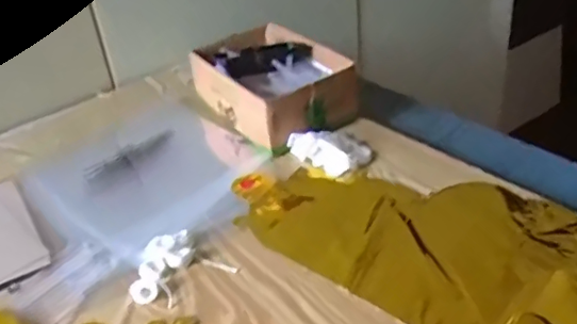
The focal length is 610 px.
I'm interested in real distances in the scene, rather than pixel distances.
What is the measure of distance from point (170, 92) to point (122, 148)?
147 mm

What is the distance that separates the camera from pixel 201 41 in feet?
3.766

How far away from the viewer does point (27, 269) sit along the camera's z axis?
1.840 ft

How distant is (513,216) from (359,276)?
0.160 metres

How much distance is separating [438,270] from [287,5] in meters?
0.750

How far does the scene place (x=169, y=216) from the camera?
1.986 ft

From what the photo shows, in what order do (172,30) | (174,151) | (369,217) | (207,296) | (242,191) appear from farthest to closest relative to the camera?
1. (172,30)
2. (174,151)
3. (242,191)
4. (369,217)
5. (207,296)

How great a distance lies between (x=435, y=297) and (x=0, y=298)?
0.369 metres

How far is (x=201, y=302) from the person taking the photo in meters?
0.510

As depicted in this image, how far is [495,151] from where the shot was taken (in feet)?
2.308

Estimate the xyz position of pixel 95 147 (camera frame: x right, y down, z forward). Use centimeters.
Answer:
(-23.0, -1.7, 73.0)

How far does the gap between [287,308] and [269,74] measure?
1.037ft

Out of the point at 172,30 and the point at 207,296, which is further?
the point at 172,30

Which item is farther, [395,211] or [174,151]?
[174,151]

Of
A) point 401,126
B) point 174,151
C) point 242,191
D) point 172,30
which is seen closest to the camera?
point 242,191

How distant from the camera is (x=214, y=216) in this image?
0.601 meters

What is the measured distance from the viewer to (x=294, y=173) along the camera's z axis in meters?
0.645

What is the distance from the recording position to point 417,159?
65.2 cm

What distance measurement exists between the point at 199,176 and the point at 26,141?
0.270m

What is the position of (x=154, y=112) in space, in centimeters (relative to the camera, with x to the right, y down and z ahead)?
(-17.1, -6.3, 78.6)

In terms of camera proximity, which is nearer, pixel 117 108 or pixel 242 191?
pixel 242 191

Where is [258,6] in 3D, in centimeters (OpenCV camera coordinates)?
(-5.6, -28.7, 114.1)

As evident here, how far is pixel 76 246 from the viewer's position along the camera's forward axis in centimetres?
57.9
